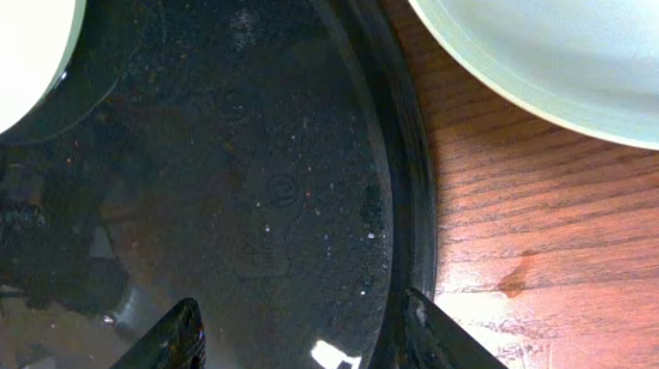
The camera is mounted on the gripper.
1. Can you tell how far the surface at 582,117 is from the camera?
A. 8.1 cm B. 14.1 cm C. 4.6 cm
B
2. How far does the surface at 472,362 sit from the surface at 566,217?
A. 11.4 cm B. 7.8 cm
A
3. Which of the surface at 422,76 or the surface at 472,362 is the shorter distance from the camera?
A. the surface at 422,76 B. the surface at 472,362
B
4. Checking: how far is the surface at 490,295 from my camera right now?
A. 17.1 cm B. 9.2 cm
A
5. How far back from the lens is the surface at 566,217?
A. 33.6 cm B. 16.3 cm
B
